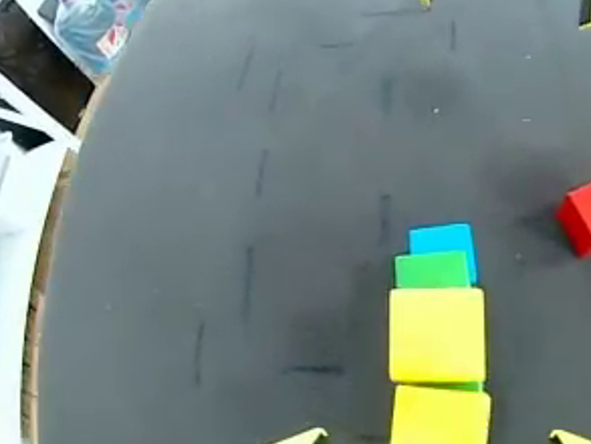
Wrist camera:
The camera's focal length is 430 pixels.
* **viewer distance to pixel (220, 331) (cm):** 25.5
* **pixel (105, 112) vs pixel (317, 257) closest:** pixel (317, 257)
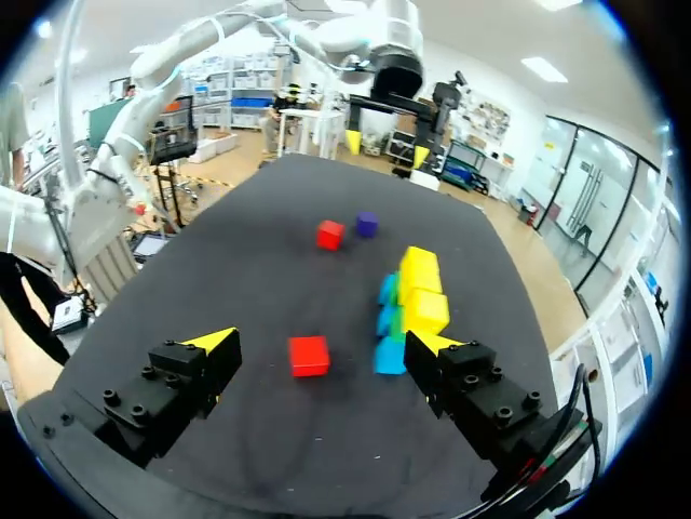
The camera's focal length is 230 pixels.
* **viewer distance to pixel (312, 347) (cm):** 19.3
* **pixel (207, 276) vs pixel (432, 222) closest:** pixel (207, 276)
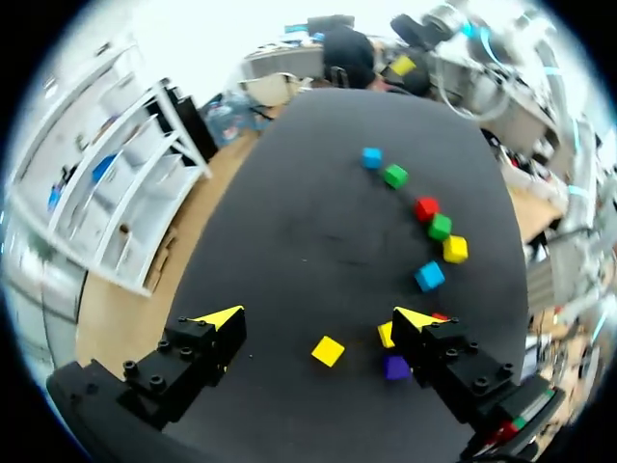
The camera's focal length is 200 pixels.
* **viewer distance to pixel (335, 306) (cm):** 28.1
* **pixel (259, 112) vs pixel (330, 319) closest:** pixel (330, 319)
